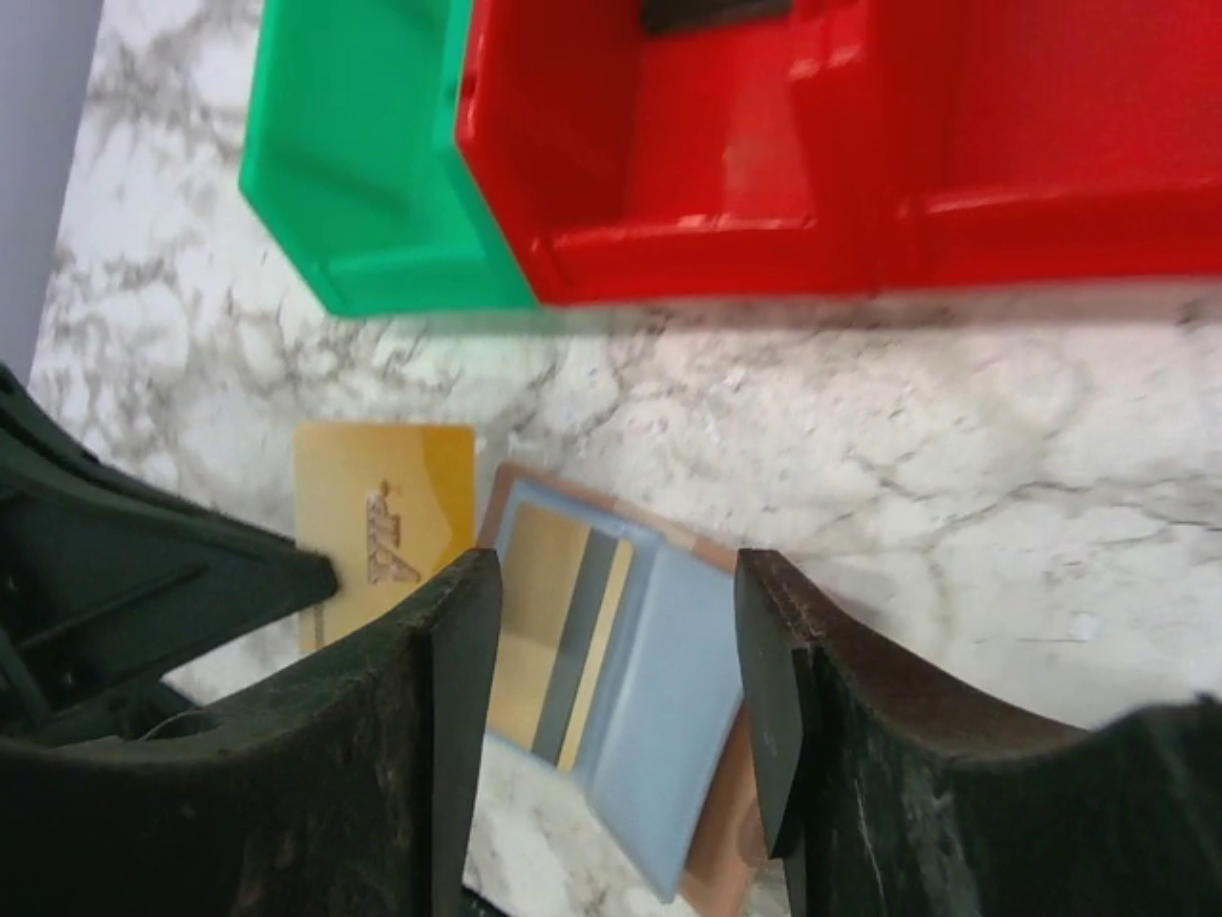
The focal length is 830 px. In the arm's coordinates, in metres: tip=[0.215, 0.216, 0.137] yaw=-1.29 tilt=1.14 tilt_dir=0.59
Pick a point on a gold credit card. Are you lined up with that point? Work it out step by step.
Gold credit card: at (384, 476)
Spot straight below the gripper: (858, 580)
Gap right in the picture ≈ -0.117 m
Gap up in the picture ≈ 0.033 m
Picture right, in the arm's axes = (cos(yaw), sin(yaw)) = (cos(-1.29), sin(-1.29)) = (0.277, -0.961)
Picture up, in the arm's axes = (-sin(yaw), cos(yaw)) = (0.961, 0.277)
Move = gap right × picture right + gap up × picture up = -0.117 × (0.277, -0.961) + 0.033 × (0.961, 0.277) = (-0.001, 0.122) m
Goal = tip + move = (0.215, 0.216) + (-0.001, 0.122) = (0.214, 0.338) m
Distance to move = √((-0.001)² + 0.122²) = 0.122 m
Lined up (within 0.02 m)? 0.122 ≥ 0.02, so no
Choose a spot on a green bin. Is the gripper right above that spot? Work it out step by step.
Green bin: at (361, 191)
Spot straight below the gripper: (858, 580)
Gap right in the picture ≈ -0.196 m
Gap up in the picture ≈ 0.170 m
Picture right, in the arm's axes = (cos(yaw), sin(yaw)) = (cos(-1.29), sin(-1.29)) = (0.277, -0.961)
Picture up, in the arm's axes = (-sin(yaw), cos(yaw)) = (0.961, 0.277)
Move = gap right × picture right + gap up × picture up = -0.196 × (0.277, -0.961) + 0.170 × (0.961, 0.277) = (0.109, 0.235) m
Goal = tip + move = (0.215, 0.216) + (0.109, 0.235) = (0.324, 0.451) m
Distance to move = √(0.109² + 0.235²) = 0.259 m
Lined up (within 0.02 m)? 0.259 ≥ 0.02, so no
